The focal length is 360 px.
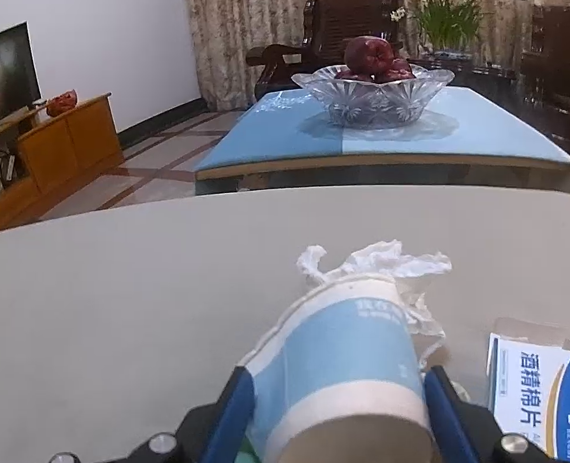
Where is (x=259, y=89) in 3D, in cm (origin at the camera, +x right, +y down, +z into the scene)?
(-19.9, -96.9, 234.2)

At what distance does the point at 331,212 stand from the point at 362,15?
254.5 cm

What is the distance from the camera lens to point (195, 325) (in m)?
0.242

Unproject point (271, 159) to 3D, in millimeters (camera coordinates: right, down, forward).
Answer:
(-21, -102, 510)

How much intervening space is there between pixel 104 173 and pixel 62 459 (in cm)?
298.3

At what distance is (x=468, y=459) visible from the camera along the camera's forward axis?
61mm

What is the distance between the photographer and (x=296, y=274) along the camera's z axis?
0.892 feet

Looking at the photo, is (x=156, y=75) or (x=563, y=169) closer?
(x=563, y=169)

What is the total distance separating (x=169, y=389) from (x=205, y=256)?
0.138m

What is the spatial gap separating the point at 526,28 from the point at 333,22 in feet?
4.548

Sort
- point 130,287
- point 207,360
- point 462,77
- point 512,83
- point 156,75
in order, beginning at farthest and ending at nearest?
1. point 156,75
2. point 462,77
3. point 512,83
4. point 130,287
5. point 207,360

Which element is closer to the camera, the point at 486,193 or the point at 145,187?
the point at 486,193

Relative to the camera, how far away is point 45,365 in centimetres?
23.2

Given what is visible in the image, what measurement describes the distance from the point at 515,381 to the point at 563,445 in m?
0.039

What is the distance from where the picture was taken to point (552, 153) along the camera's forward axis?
0.436 m

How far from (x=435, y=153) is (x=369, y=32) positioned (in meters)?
2.309

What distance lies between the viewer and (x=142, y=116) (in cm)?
323.5

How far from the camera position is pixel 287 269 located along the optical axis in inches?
10.97

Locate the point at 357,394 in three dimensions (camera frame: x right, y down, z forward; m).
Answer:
(0.018, 0.043, 0.087)

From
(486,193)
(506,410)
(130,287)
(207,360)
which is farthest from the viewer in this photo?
(486,193)

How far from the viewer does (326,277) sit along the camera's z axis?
0.169m

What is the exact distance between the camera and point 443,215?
312 millimetres

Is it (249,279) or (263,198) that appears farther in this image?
(263,198)
